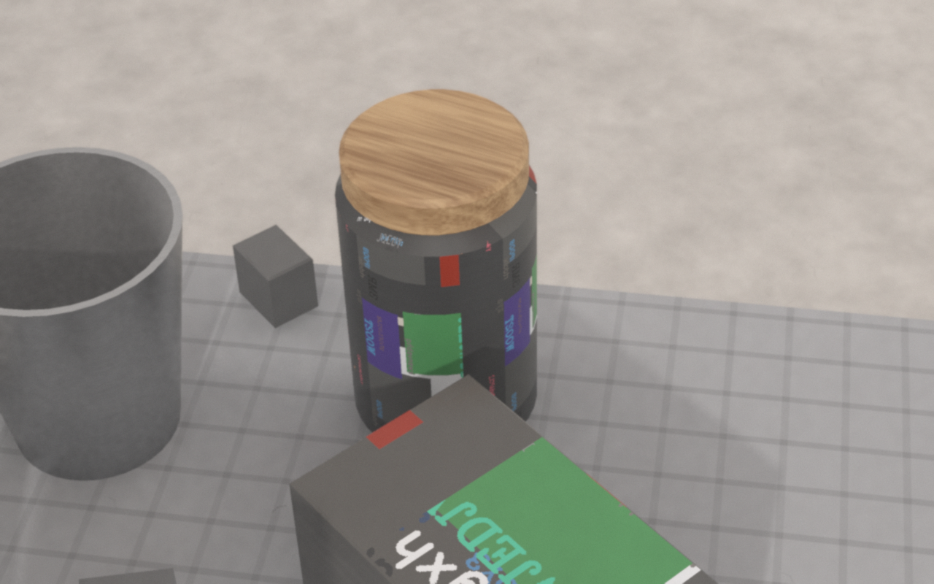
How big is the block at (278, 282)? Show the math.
True size ≈ 3.6 cm
Edges: (255, 234), (296, 317)
Size in the image = √((296 - 255)² + (317 - 234)²) = 93 px
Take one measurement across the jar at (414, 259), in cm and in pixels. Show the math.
True size ≈ 6.6 cm
Edges: (342, 265), (536, 251)
Size in the image = √((536 - 342)² + (265 - 251)²) = 195 px
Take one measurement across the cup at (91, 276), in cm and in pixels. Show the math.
True size ≈ 11.9 cm
Edges: (91, 147), (91, 479)
Size in the image = 479 - 147 = 332 px
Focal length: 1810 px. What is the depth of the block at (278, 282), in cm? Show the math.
Distance from the camera = focal length × true size / size in the image = 1810 × 3.6 / 93 = 70.1 cm
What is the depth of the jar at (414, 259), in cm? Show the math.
Distance from the camera = focal length × true size / size in the image = 1810 × 6.6 / 195 = 61.3 cm
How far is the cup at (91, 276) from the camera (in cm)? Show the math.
Distance from the camera = focal length × true size / size in the image = 1810 × 11.9 / 332 = 64.9 cm
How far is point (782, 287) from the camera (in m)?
1.65
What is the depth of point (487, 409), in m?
0.57
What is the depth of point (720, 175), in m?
1.77
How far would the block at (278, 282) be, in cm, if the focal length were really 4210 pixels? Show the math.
Distance from the camera = focal length × true size / size in the image = 4210 × 3.6 / 93 = 163.0 cm
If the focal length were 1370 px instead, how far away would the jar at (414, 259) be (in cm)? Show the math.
Distance from the camera = focal length × true size / size in the image = 1370 × 6.6 / 195 = 46.4 cm
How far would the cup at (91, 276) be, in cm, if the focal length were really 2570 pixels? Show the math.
Distance from the camera = focal length × true size / size in the image = 2570 × 11.9 / 332 = 92.1 cm
